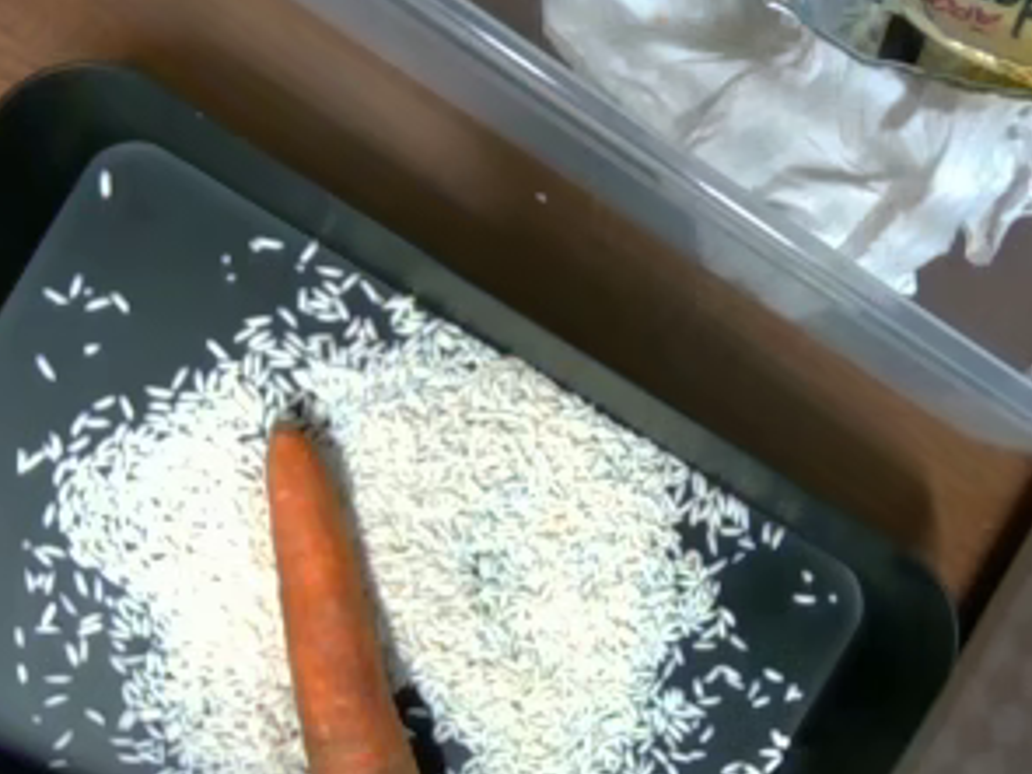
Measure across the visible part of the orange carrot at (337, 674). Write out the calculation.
Physical span: about 2.2 cm
Endpoints: (294, 687), (379, 663)
Apparent span = sqrt((379 - 294)^2 + (687 - 663)^2) = 88 px
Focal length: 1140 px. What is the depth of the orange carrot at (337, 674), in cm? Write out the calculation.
Distance from the camera = focal length * physical span / apparent span = 1140 * 2.2 / 88 = 28.5 cm
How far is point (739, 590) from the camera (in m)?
0.330
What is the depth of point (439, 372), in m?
0.309
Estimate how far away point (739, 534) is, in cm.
32.8
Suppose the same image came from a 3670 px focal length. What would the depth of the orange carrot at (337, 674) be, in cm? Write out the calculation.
Distance from the camera = focal length * physical span / apparent span = 3670 * 2.2 / 88 = 91.8 cm
